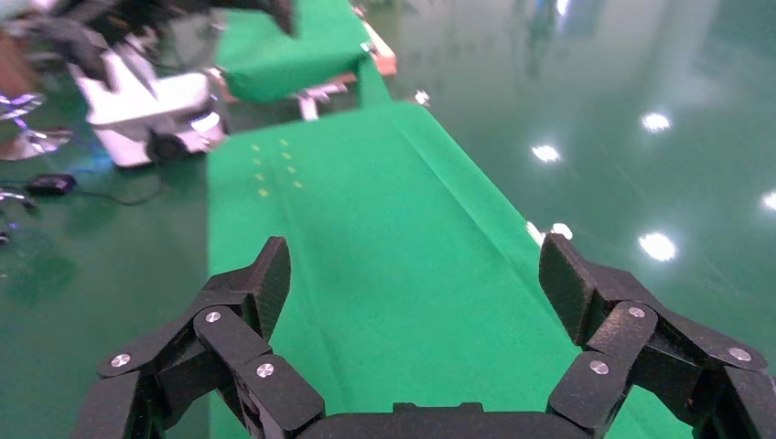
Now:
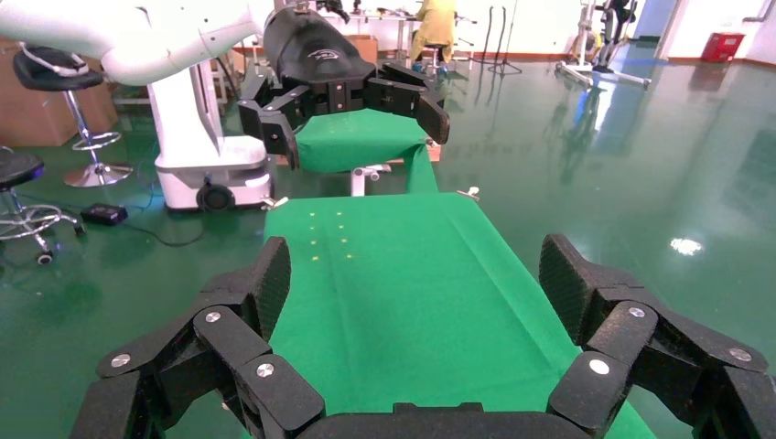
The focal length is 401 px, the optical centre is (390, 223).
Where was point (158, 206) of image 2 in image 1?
[107, 166]
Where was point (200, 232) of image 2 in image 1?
[158, 186]
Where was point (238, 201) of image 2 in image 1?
[190, 148]
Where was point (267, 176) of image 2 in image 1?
[216, 116]
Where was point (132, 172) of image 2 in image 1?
[72, 135]
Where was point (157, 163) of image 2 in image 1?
[91, 120]
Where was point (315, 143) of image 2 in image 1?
[253, 71]
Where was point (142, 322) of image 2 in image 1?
[117, 286]
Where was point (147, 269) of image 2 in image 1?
[111, 233]
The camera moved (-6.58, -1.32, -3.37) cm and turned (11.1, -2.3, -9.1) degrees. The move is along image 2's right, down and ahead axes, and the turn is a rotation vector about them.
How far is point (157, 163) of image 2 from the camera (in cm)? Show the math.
In image 1: (91, 120)
Lens distortion: small
With the camera's turn undone = (91, 120) rotated by (-11.1, 2.3, 9.1) degrees = (139, 160)
Disparity in x = 139 - 157 = -18 px
Pixels from centre = 139 - 390 = -251 px
Depth = (focal length * move right - pixels from centre * move ahead) / disparity = (401 * (-6.58) - (-251) * (-3.37)) / (-18) = (-2638.58 - 845.87) / (-18) = -3484.45 / (-18) = 193.6 cm
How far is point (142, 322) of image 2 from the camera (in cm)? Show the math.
In image 1: (117, 286)
Lens distortion: small
With the camera's turn undone = (117, 286) rotated by (-11.1, 2.3, 9.1) degrees = (117, 321)
Disparity in x = 117 - 142 = -25 px
Pixels from centre = 117 - 390 = -273 px
Depth = (focal length * move right - pixels from centre * move ahead) / disparity = (401 * (-6.58) - (-273) * (-3.37)) / (-25) = (-2638.58 - 920.01) / (-25) = -3558.59 / (-25) = 142.3 cm
